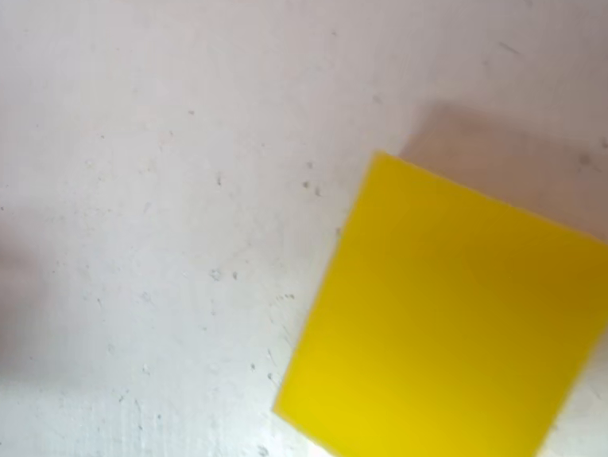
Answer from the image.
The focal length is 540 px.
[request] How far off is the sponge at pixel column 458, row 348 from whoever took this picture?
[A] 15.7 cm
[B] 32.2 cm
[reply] [A] 15.7 cm
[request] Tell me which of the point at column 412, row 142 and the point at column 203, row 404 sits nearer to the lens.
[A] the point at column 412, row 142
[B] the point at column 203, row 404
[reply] [A] the point at column 412, row 142
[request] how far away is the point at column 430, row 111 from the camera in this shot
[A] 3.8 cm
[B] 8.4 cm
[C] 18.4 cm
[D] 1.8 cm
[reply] [C] 18.4 cm
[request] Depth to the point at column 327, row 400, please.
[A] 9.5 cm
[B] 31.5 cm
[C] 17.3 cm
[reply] [C] 17.3 cm
